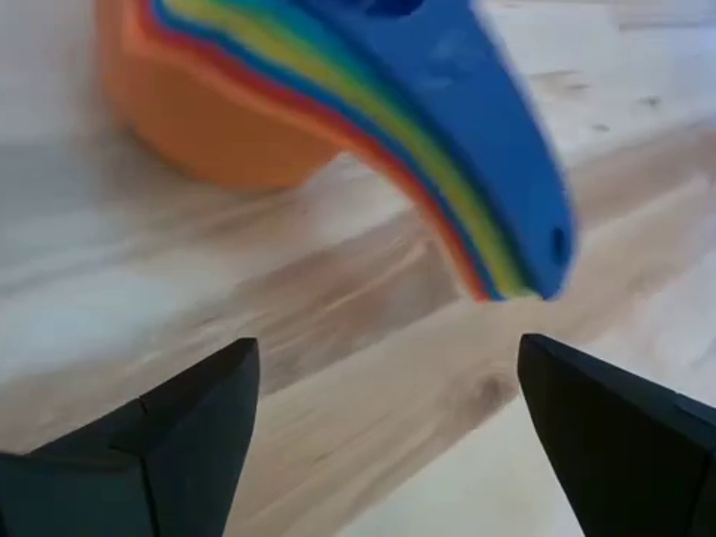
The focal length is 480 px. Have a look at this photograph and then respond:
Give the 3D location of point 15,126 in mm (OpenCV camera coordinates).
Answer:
(-90, -38, 124)

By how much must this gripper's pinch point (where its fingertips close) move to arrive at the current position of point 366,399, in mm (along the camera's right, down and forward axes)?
(-4, 23, 49)

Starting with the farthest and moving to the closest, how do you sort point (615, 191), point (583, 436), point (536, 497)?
point (615, 191) → point (536, 497) → point (583, 436)

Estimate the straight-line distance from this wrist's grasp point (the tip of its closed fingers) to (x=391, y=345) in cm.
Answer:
6.0

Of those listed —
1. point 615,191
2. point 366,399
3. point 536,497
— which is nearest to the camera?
point 366,399

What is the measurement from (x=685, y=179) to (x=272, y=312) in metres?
0.31

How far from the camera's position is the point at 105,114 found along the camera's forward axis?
0.450ft

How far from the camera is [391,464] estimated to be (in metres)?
0.16

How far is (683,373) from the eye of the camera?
265mm

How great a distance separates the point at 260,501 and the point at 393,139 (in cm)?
10.3

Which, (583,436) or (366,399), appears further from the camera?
(366,399)

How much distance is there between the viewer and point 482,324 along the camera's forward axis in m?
0.20

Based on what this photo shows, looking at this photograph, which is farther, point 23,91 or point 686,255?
point 686,255

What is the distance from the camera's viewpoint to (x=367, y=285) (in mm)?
171

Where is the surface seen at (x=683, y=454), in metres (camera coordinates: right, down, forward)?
(0.042, 0.024, 0.062)

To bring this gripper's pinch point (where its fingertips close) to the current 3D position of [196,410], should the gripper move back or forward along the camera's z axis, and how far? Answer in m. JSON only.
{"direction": "back", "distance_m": 0.039}

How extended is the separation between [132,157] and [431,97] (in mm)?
89

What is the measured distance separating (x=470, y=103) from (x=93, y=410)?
0.12 m

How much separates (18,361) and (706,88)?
1.547ft

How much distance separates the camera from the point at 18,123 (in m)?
0.12

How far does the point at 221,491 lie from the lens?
0.267 feet

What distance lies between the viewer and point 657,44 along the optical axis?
357 millimetres

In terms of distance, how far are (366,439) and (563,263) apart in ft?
0.26

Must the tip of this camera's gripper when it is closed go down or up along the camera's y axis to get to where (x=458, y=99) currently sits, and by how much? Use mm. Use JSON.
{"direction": "up", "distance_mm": 57}

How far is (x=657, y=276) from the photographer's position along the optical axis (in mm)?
277

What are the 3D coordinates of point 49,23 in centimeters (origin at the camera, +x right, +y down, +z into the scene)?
(-8.8, -7.0, 13.6)
